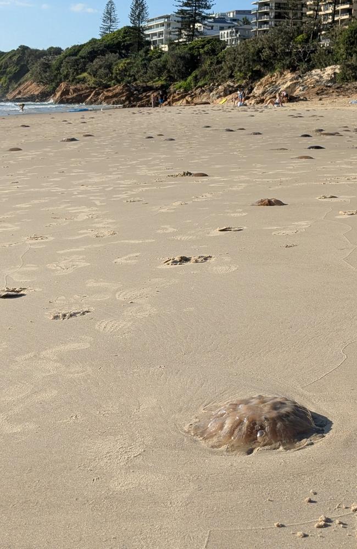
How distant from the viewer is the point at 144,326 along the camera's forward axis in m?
3.08

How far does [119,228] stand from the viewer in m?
5.27

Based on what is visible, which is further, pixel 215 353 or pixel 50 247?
pixel 50 247

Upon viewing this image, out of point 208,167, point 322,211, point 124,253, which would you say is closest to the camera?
point 124,253

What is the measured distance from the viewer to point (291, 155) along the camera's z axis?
33.5 feet

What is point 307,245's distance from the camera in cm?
437

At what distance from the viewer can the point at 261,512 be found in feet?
5.50

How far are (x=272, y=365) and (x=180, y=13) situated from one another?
83811 mm

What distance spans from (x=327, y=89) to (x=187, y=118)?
16698 millimetres

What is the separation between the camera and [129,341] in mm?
2896

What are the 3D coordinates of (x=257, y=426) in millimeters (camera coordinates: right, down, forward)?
(279, 536, 2057)

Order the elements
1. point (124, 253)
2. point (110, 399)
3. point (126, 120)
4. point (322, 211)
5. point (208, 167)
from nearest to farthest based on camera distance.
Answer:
point (110, 399) → point (124, 253) → point (322, 211) → point (208, 167) → point (126, 120)

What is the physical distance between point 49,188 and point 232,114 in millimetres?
21446

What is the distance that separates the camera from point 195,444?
205 cm

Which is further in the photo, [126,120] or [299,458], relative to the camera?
[126,120]

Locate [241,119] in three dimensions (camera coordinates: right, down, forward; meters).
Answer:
(2.52, -6.21, 23.41)

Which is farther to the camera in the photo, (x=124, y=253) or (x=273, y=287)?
(x=124, y=253)

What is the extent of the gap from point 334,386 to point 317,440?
0.41m

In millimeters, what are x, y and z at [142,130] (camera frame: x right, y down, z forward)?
(-1161, -4637, 18891)

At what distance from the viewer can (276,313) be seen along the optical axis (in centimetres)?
316

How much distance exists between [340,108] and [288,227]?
24.9 m

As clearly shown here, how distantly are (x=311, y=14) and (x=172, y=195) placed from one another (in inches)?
2880

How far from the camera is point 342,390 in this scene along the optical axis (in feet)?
7.70
